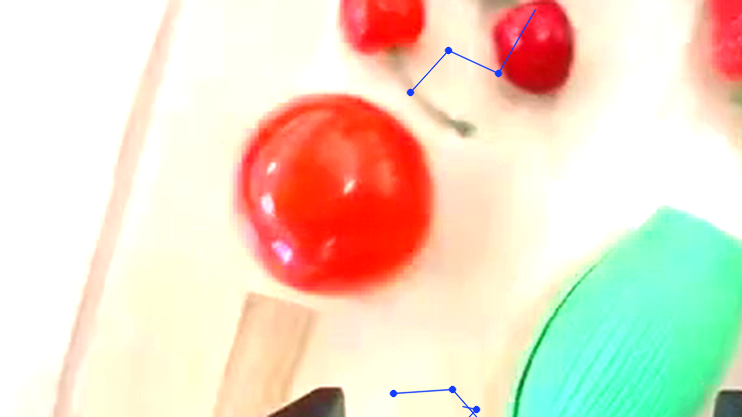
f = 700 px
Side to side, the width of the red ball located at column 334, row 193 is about 51 mm.
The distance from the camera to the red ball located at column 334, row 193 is 174 mm.
